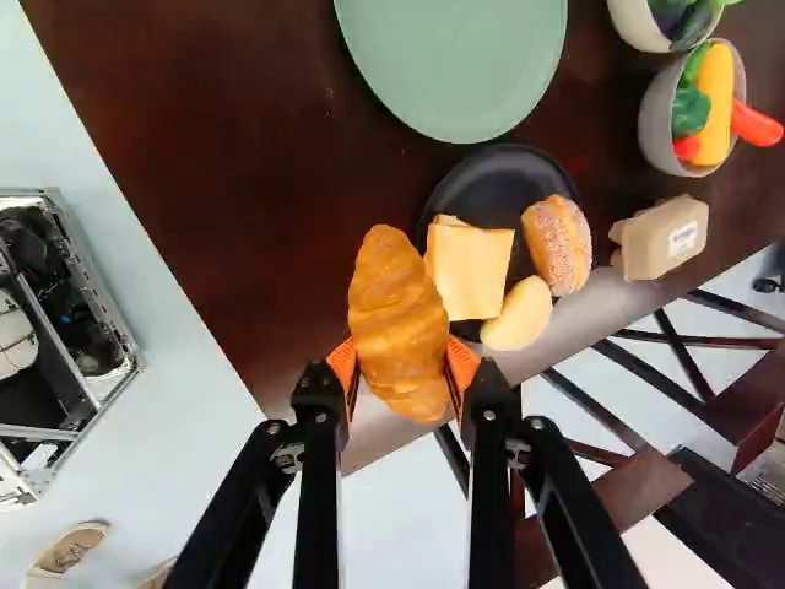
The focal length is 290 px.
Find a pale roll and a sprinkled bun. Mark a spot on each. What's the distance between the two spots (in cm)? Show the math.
Pale roll: pixel (518, 314), depth ~ 37.3 cm
Sprinkled bun: pixel (559, 246), depth ~ 35.3 cm
Gap in the image plane ~ 9.4 cm
Depth gap = 37.3 - 35.3 = 2.0 cm
Total distance = sqrt(gap in the image plane**2 + depth gap**2) = sqrt(9.4**2 + 2.0**2) = 9.6 cm
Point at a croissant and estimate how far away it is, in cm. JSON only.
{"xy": [399, 324], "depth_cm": 16.4}
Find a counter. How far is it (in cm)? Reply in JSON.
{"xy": [210, 158], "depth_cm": 26.1}
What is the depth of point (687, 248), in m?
0.42
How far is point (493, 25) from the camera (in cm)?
30.3
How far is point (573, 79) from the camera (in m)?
0.35
